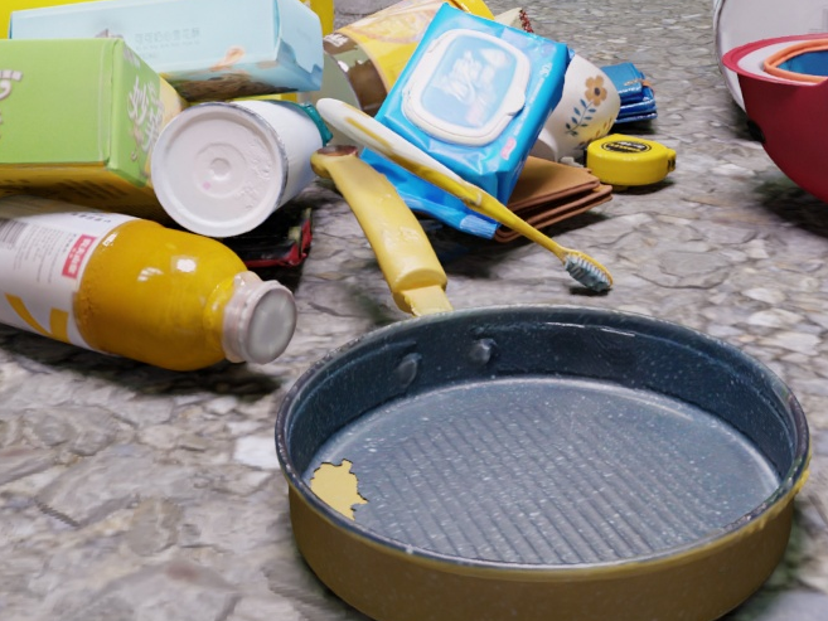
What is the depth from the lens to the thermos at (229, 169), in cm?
67.3
